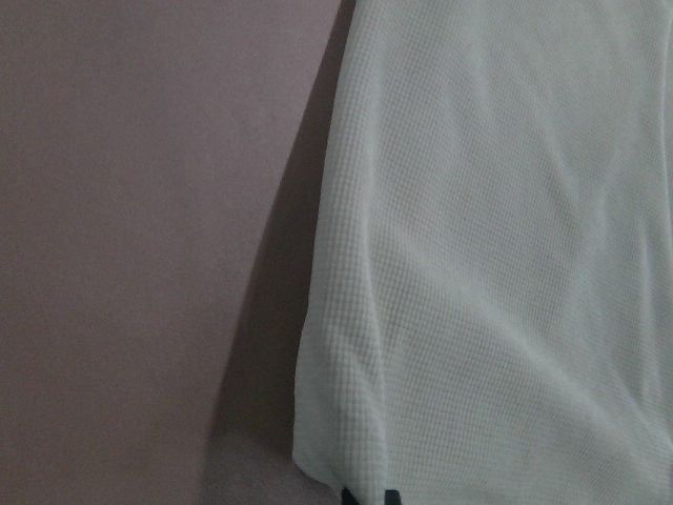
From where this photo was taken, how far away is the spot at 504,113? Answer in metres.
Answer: Maybe 0.234 metres.
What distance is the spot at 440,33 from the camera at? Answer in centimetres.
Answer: 21.8 centimetres, roughly.
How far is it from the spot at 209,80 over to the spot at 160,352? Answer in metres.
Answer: roughly 0.092 metres
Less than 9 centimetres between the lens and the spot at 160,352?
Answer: No.
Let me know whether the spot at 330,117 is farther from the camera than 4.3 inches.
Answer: Yes.
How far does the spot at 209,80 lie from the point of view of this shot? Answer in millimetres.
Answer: Estimated at 166 millimetres.
